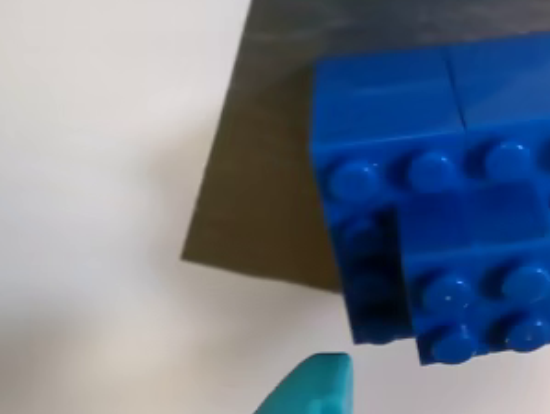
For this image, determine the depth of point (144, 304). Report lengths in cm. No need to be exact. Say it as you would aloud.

Eleven centimetres.

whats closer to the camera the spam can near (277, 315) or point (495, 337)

No spam can in view.

